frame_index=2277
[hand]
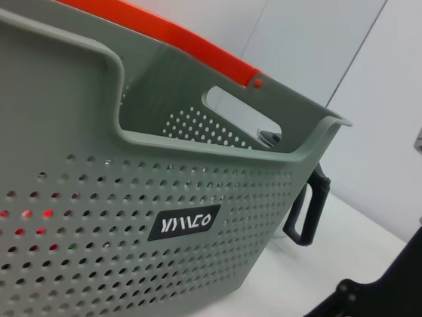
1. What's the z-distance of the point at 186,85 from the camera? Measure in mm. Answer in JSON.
{"value_mm": 527}
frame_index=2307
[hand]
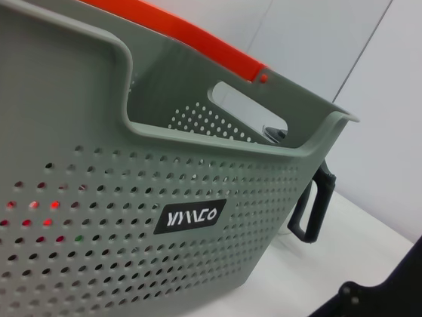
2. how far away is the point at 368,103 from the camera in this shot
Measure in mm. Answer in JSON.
{"value_mm": 940}
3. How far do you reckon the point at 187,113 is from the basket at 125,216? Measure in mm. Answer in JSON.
{"value_mm": 292}
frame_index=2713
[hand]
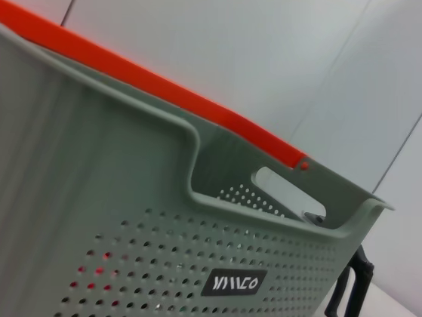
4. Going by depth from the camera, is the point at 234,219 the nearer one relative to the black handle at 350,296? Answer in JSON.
{"value": true}
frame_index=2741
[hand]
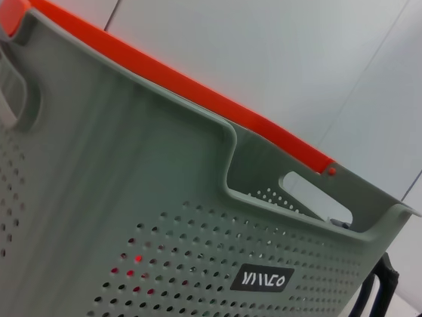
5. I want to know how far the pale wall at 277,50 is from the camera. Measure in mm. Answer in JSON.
{"value_mm": 588}
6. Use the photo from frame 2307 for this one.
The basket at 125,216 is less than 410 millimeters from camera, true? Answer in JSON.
{"value": true}
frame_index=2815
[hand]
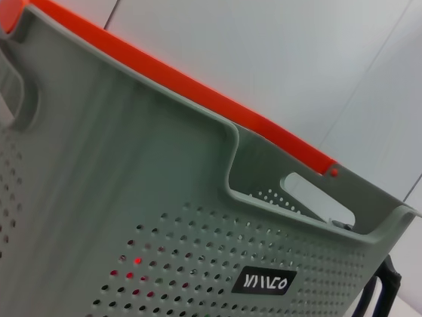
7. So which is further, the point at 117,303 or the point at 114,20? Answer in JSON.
{"value": "point at 114,20"}
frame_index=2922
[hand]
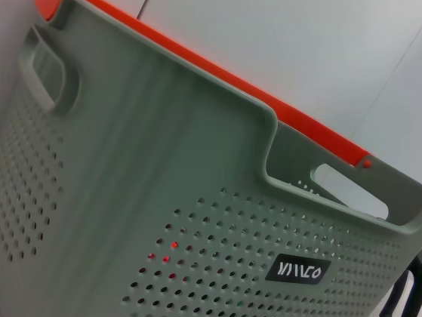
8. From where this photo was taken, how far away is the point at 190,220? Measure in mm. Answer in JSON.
{"value_mm": 259}
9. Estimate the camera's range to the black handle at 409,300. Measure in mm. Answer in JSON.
{"value_mm": 562}
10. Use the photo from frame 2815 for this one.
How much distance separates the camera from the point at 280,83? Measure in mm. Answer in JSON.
{"value_mm": 609}
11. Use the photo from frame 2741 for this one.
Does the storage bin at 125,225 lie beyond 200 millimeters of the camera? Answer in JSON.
{"value": true}
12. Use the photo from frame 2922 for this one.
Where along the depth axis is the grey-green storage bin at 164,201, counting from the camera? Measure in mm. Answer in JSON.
{"value_mm": 245}
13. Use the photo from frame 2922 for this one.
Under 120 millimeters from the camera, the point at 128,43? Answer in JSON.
{"value": false}
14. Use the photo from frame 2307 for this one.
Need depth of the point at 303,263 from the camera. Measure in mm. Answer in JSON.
{"value_mm": 567}
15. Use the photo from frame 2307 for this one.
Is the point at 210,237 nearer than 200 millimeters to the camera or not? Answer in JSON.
{"value": false}
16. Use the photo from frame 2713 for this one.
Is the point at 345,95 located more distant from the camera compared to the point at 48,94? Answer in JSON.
{"value": true}
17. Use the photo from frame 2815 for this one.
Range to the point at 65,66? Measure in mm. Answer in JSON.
{"value_mm": 241}
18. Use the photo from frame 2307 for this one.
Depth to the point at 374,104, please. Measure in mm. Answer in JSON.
{"value_mm": 935}
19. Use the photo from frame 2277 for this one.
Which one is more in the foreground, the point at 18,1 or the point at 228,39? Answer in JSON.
{"value": "point at 18,1"}
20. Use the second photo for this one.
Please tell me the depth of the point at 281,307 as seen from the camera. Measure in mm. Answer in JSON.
{"value_mm": 451}
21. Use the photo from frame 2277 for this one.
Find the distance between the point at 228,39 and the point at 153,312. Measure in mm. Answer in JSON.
{"value_mm": 413}
